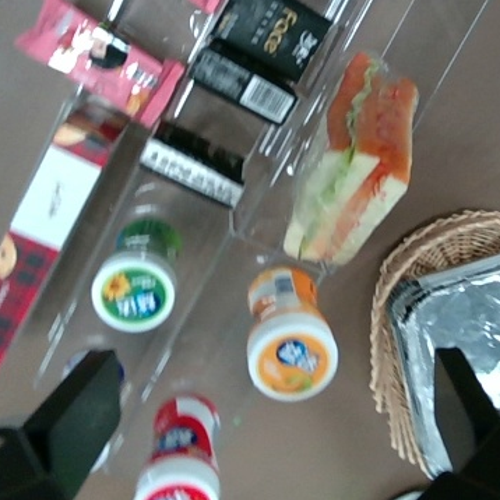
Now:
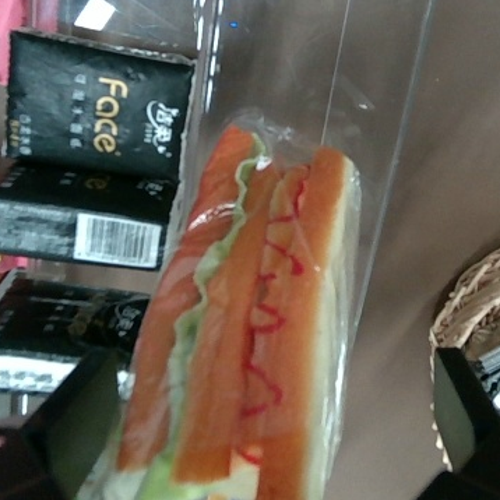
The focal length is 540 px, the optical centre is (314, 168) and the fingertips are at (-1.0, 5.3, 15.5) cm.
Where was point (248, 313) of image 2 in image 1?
[376, 124]
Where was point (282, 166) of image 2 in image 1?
[386, 78]
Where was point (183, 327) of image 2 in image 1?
[349, 117]
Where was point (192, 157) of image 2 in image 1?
[315, 71]
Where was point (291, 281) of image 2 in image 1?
[394, 117]
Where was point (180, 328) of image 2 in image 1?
[347, 117]
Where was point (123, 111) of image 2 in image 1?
[289, 31]
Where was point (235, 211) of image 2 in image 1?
[365, 87]
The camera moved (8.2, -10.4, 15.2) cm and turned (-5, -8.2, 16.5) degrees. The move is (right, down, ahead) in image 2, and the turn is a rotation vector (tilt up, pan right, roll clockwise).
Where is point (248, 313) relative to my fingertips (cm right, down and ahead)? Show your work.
Same point in image 1: (376, 124)
Lens distortion: small
Without the rotation = (376, 124) rotated by (5, 8.2, -16.5) degrees = (434, 47)
Disparity in y = 47 - 313 = -266 px
Pixels from centre = 47 - 168 = -121 px
Depth = (focal length * move down - pixels from centre * move ahead) / disparity = (540 * (-10.4) - (-121) * 15.2) / (-266) = (-5616 - (-1839.2)) / (-266) = -3776.8 / (-266) = 14.2 cm
Right of the camera = (x - centre x) * depth / focal length = (248 - 314) * 14.2 / 540 = -1.7 cm
Down from the camera = (y - centre y) * depth / focal length = (313 - 168) * 14.2 / 540 = 3.8 cm
From the fingertips = (right, down, depth) - fingertips = (-1.7, 3.8, 14.2) - (-1.0, 5.3, 15.5) = (-0.7, -1.5, -1.3) cm
Between the fingers? maybe
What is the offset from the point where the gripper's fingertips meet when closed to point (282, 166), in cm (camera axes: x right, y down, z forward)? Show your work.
Same point in image 1: (386, 78)
Lens distortion: small
Without the rotation = (386, 78) rotated by (5, 8.2, -16.5) degrees = (431, -3)
Disparity in y = -3 - 166 = -169 px
Pixels from centre = -3 - 168 = -171 px
Depth = (focal length * move down - pixels from centre * move ahead) / disparity = (540 * (-10.4) - (-171) * 15.2) / (-169) = (-5616 - (-2599.2)) / (-169) = -3016.8 / (-169) = 17.9 cm
Right of the camera = (x - centre x) * depth / focal length = (282 - 314) * 17.9 / 540 = -1.1 cm
Down from the camera = (y - centre y) * depth / focal length = (166 - 168) * 17.9 / 540 = -0.1 cm
From the fingertips = (right, down, depth) - fingertips = (-1.1, -0.1, 17.9) - (-1.0, 5.3, 15.5) = (-0.1, -5.4, 2.4) cm
Between the fingers? no
